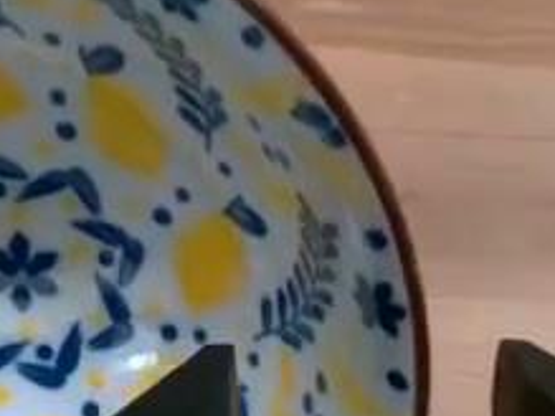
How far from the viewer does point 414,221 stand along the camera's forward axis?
157 mm

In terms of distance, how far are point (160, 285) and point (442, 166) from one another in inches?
2.25

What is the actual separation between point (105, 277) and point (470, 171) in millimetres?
70

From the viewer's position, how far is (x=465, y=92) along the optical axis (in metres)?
0.15

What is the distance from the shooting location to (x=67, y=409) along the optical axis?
14.1 cm

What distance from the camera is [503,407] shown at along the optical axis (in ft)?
0.32

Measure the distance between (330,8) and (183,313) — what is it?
6.0cm

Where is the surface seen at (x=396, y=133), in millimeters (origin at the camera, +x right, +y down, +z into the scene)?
(22, -14, 153)

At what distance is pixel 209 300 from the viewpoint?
13.8cm

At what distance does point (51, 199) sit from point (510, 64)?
0.279 feet

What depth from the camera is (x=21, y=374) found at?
0.14 m

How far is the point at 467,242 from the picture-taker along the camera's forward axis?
159mm

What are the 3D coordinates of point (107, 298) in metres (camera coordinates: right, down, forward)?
(-0.029, 0.015, 0.140)

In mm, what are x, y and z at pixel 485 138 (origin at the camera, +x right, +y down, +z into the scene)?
(39, -13, 154)

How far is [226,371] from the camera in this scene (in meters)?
0.10

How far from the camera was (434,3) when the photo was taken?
149 millimetres
